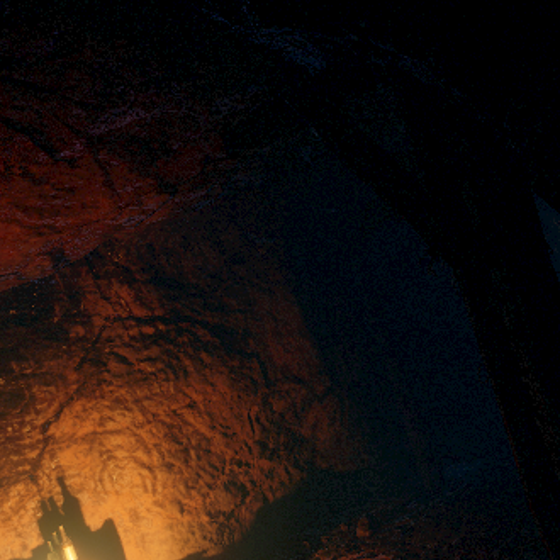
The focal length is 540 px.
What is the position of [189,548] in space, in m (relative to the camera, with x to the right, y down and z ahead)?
(-1.17, 3.46, 6.53)

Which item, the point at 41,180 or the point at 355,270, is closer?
the point at 41,180

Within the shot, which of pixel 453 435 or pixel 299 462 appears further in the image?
pixel 453 435

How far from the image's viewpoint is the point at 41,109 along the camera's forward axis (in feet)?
11.6

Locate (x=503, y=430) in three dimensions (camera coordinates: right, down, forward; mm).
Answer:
(3599, 2438, 8576)

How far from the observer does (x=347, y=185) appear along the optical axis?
723 centimetres

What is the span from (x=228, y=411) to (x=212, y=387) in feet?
1.34

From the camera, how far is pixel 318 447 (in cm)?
811

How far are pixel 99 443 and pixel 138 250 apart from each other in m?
2.56

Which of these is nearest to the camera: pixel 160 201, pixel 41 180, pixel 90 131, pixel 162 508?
pixel 90 131

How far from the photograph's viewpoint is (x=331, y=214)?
7699mm

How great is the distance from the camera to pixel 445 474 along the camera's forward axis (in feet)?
26.7

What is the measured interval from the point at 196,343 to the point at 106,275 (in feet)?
4.89

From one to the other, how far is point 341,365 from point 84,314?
3769mm

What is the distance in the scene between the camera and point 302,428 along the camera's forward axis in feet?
26.3

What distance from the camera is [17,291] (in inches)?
279

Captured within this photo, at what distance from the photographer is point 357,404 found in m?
8.19

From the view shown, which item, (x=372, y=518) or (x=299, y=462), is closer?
(x=372, y=518)

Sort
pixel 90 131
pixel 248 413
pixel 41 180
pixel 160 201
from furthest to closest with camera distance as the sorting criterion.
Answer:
pixel 248 413
pixel 160 201
pixel 41 180
pixel 90 131

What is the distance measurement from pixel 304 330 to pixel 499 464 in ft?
11.5

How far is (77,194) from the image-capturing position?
190 inches

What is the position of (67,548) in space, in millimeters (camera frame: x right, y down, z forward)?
(-2509, 3159, 5930)

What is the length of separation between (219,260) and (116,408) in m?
2.46
